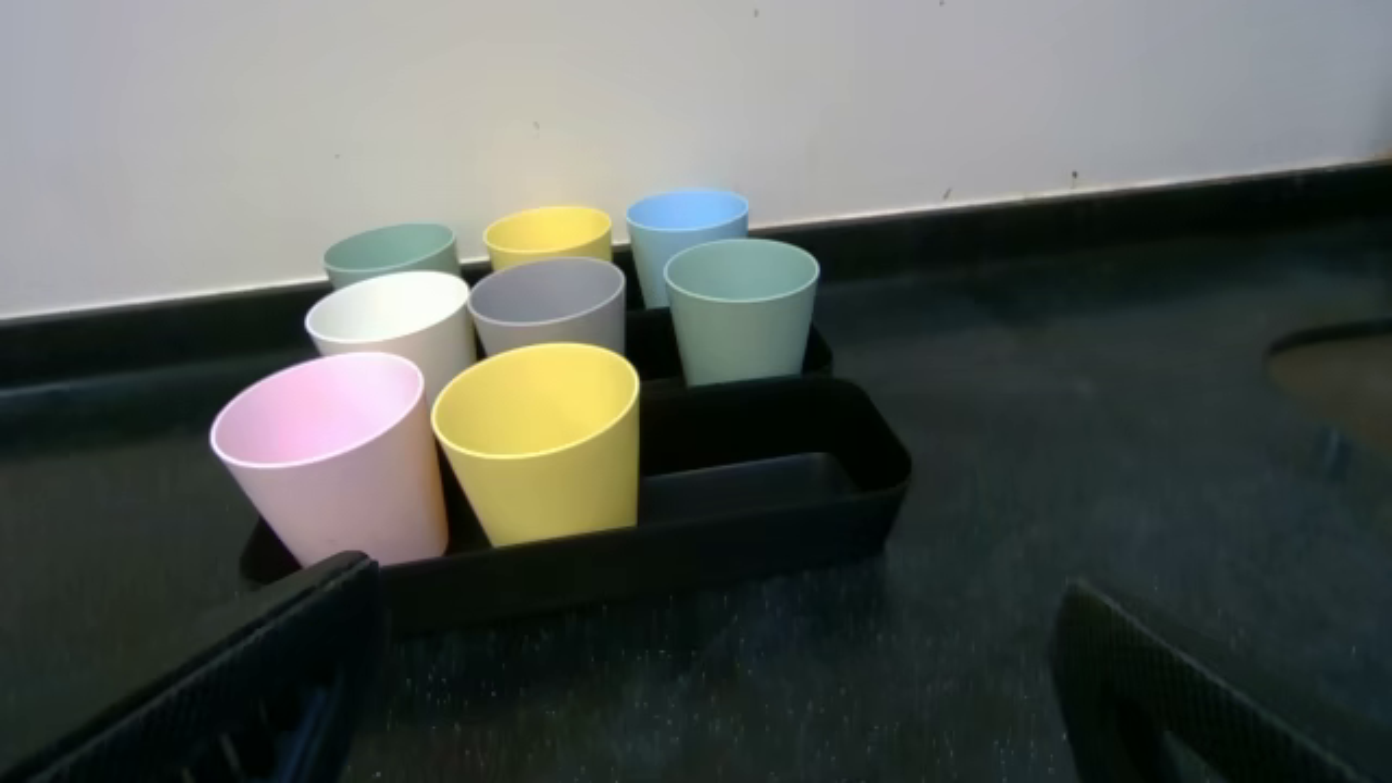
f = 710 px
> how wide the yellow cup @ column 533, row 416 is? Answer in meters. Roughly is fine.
For the yellow cup @ column 533, row 416, the width is 0.06 meters.
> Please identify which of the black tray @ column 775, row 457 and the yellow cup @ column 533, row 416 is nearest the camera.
From the camera's viewpoint, the closer of the black tray @ column 775, row 457 and the yellow cup @ column 533, row 416 is the yellow cup.
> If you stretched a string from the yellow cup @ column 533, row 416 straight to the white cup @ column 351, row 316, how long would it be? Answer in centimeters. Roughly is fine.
The yellow cup @ column 533, row 416 and the white cup @ column 351, row 316 are 13 centimeters apart.
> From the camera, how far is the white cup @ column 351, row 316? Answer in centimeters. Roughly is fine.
In camera coordinates, the white cup @ column 351, row 316 has a depth of 35 centimeters.
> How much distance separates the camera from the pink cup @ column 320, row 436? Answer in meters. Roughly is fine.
Looking through the camera, the pink cup @ column 320, row 436 is about 0.28 meters away.
